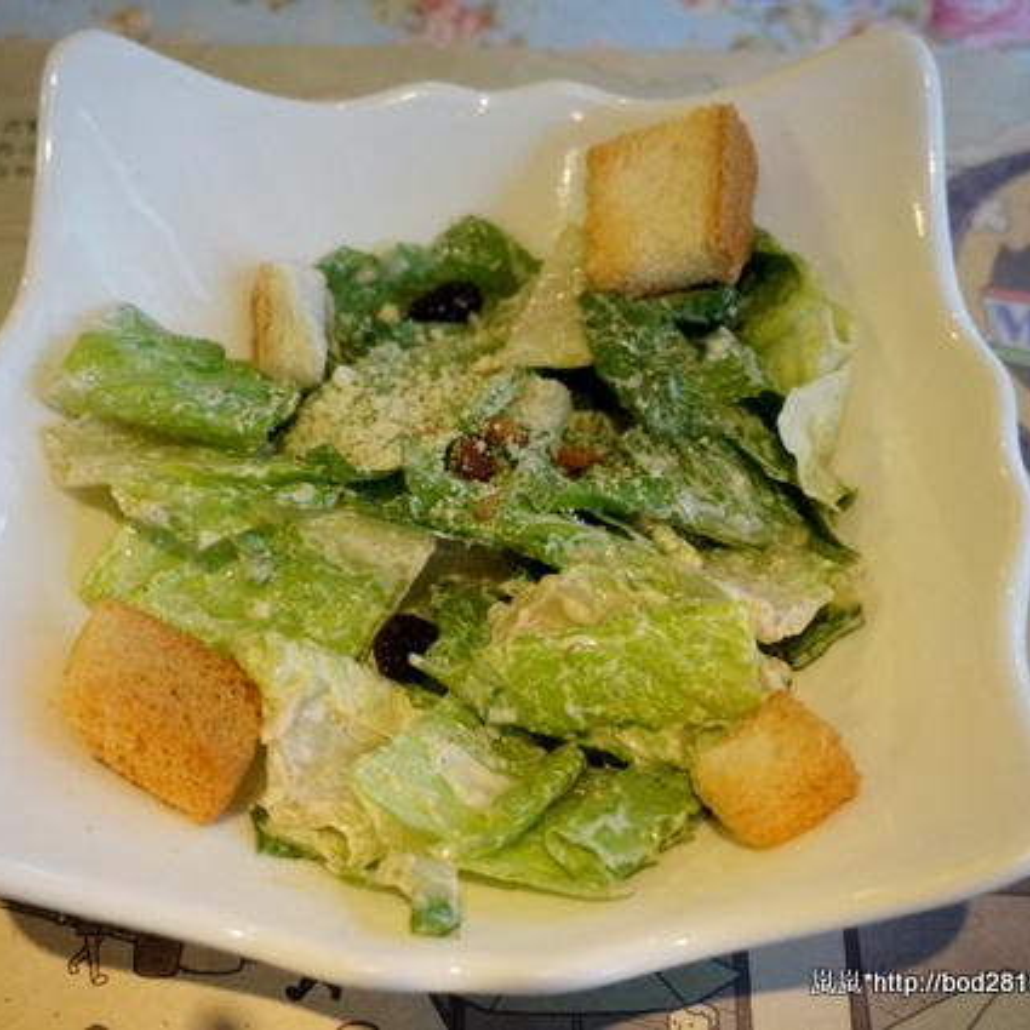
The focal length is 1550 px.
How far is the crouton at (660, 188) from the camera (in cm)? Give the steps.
Opposite edges: (691, 111), (689, 289)
Real size ≈ 3.7 cm
Size in the image = √((691 − 689)² + (289 − 111)²) = 178 px
Depth = focal length × real size / size in the image = 1550 × 3.7 / 178 = 32.2 cm
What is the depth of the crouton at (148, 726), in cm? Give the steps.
Opposite edges: (69, 654), (253, 762)
Real size ≈ 3.7 cm
Size in the image = √((253 − 69)² + (762 − 654)²) = 213 px
Depth = focal length × real size / size in the image = 1550 × 3.7 / 213 = 26.9 cm
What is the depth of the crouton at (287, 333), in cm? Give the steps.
Opposite edges: (295, 263), (286, 382)
Real size ≈ 2.4 cm
Size in the image = √((295 − 286)² + (382 − 263)²) = 119 px
Depth = focal length × real size / size in the image = 1550 × 2.4 / 119 = 31.3 cm
